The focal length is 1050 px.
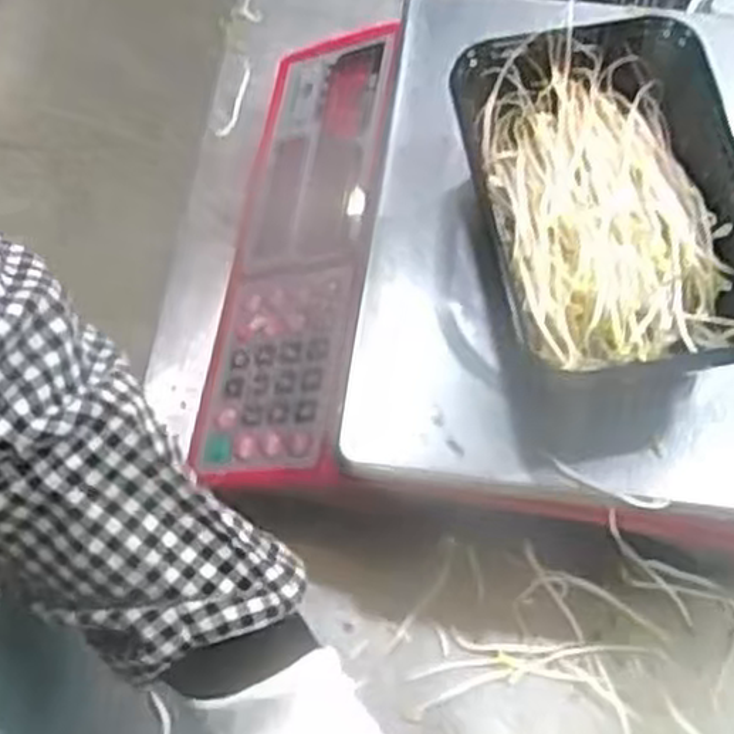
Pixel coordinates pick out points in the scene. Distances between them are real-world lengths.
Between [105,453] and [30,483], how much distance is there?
2.8 centimetres

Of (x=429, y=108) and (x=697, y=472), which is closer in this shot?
(x=697, y=472)

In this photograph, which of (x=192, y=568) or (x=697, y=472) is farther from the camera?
(x=697, y=472)

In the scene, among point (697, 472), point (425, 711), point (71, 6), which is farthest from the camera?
point (71, 6)

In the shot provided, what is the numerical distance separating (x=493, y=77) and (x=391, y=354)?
145mm

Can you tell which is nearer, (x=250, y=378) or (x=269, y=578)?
(x=269, y=578)

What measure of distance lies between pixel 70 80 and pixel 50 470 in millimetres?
1672

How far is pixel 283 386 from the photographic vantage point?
559 millimetres

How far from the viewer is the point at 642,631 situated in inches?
22.19

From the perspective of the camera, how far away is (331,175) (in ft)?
2.07

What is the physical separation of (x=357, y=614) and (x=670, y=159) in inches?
11.27

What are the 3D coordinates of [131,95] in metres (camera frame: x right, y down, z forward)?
(-0.405, -0.465, 1.838)

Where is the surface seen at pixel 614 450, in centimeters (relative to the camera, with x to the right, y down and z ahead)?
(11.5, 3.9, 48.7)

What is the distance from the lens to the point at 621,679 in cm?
55.4

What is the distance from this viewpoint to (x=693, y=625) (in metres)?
0.57

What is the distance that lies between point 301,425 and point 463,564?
121 mm

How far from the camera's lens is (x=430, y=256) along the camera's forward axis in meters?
0.54

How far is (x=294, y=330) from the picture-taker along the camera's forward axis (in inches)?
22.71

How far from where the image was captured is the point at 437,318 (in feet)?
1.73

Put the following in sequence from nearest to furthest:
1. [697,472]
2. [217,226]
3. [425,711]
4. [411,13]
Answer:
[697,472] < [425,711] < [411,13] < [217,226]

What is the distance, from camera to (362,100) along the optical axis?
64.7 centimetres

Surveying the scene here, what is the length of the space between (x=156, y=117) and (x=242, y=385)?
133.6 centimetres

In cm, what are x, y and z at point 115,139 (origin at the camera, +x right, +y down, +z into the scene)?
(-43.0, -38.7, 182.5)
